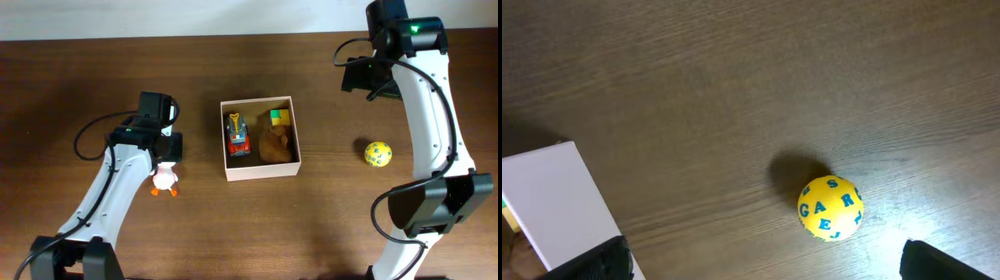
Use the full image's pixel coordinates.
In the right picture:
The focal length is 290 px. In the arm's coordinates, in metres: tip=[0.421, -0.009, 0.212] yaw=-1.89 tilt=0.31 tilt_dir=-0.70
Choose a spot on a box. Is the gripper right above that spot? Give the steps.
Box: pixel (549, 197)
Spot straight below the gripper: (747, 150)
Gap right in the picture ≈ -0.161 m
Gap up in the picture ≈ -0.025 m
Picture right, in the arm's axes = (cos(yaw), sin(yaw)) = (cos(-1.89), sin(-1.89)) = (-0.314, -0.949)
Picture up, in the arm's axes = (-sin(yaw), cos(yaw)) = (0.949, -0.314)
Move = gap right * picture right + gap up * picture up = -0.161 * (-0.314, -0.949) + (-0.025) * (0.949, -0.314) = (0.027, 0.161) m
New position = tip + move = (0.421, -0.009) + (0.027, 0.161) = (0.448, 0.152) m
Distance to move = sqrt(0.027^2 + 0.161^2) = 0.163 m
Lined up (within 0.02 m)? 0.163 >= 0.02, so no
